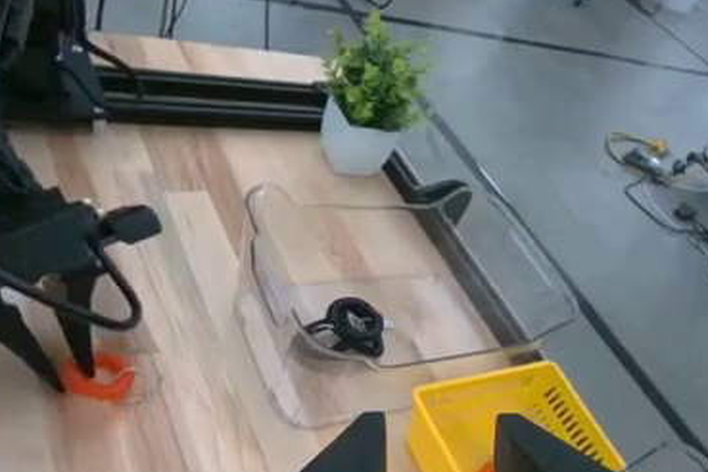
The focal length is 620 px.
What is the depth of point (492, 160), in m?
2.796
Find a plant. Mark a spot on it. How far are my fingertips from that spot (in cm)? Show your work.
Where the fingertips would meet: at (442, 433), depth ≈ 10.9 cm
Plant: at (373, 68), depth ≈ 61.0 cm
Forward = object depth − fingertip depth = 61.0 − 10.9 = 50.1 cm
Right of the fingertips ≈ -1.9 cm
Down from the fingertips ≈ -27.3 cm
Straight-line distance = √(forward² + right² + down²) = √(50.1² + (-1.9)² + (-27.3)²) = 57.1 cm
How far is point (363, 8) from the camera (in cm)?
345.2
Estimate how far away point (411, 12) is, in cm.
367.2
